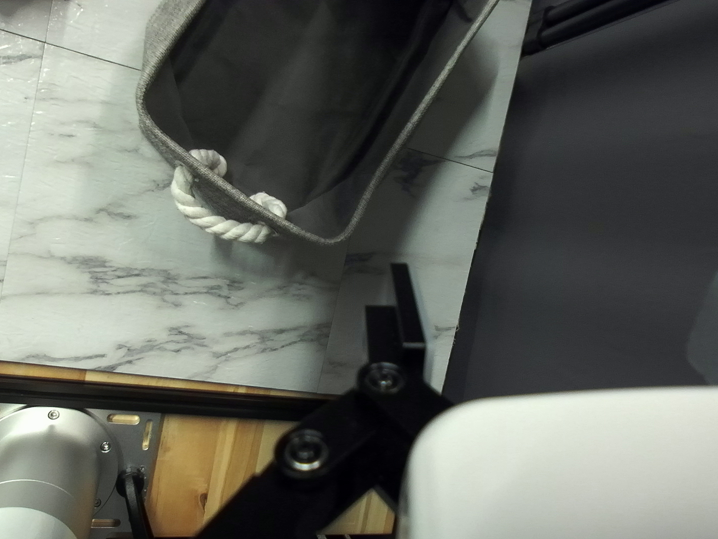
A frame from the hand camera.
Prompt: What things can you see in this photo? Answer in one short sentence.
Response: There is a grey fabric basket with a white rope handle, a marble-patterned floor, a dark flat panel, a wooden surface, a silver robot part and a black gripper.

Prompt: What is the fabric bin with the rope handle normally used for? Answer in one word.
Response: Storage

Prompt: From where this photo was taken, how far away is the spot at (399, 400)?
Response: approximately 10.0 cm

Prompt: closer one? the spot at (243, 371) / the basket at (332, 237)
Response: the basket at (332, 237)

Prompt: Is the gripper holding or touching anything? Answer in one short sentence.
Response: No, the gripper does not appear to be holding or touching anything.

